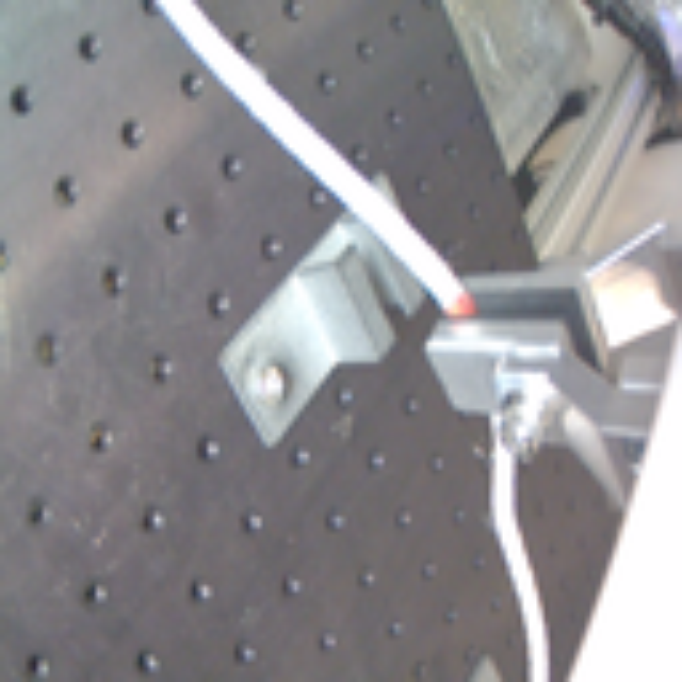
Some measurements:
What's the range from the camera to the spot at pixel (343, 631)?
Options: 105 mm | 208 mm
208 mm
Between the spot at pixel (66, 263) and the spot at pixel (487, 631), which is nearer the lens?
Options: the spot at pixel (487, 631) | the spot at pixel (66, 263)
the spot at pixel (66, 263)
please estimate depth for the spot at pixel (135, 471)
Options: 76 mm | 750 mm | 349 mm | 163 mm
163 mm
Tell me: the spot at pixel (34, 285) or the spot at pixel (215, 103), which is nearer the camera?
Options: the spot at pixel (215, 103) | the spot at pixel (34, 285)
the spot at pixel (34, 285)
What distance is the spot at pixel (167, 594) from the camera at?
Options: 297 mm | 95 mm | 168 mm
168 mm
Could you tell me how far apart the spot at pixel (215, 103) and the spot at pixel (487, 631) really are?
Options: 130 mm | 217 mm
217 mm
